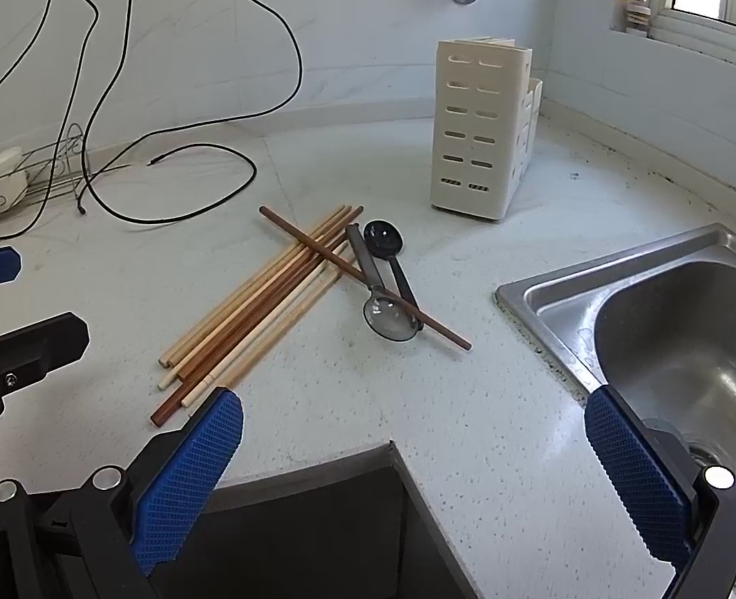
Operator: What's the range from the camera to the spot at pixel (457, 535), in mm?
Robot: About 175 millimetres.
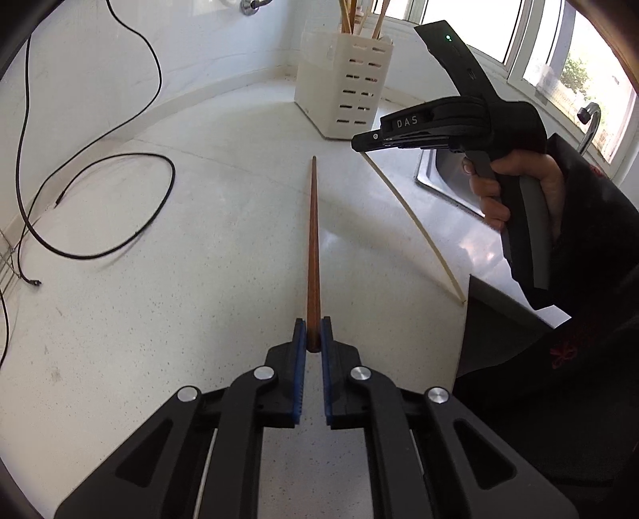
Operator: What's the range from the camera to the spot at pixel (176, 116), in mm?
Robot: About 361 millimetres.
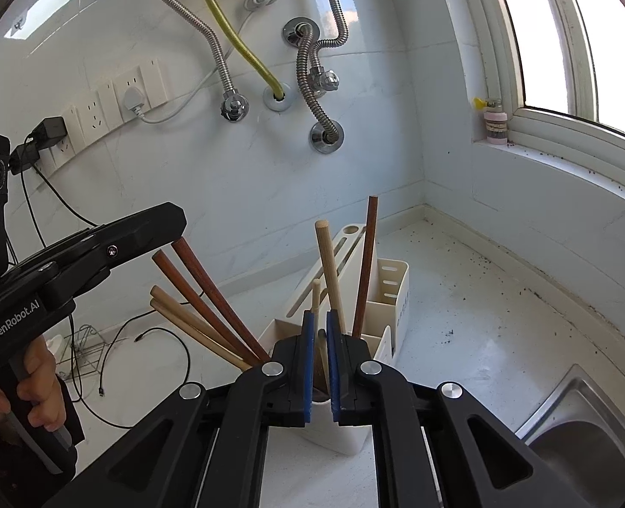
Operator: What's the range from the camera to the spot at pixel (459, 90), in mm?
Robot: About 343 millimetres.
